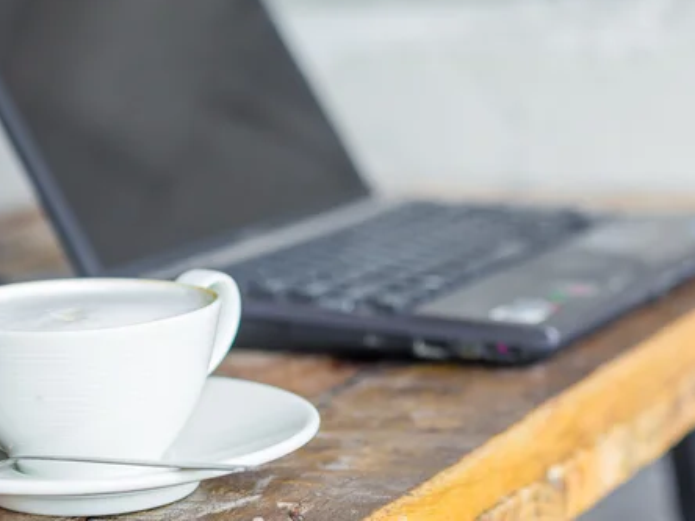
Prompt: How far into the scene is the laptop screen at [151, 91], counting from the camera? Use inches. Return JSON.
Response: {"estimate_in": 47.3}

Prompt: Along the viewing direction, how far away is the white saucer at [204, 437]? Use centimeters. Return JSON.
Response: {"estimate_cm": 84.1}

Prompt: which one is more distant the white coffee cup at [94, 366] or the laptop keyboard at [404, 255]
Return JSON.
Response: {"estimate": "laptop keyboard"}

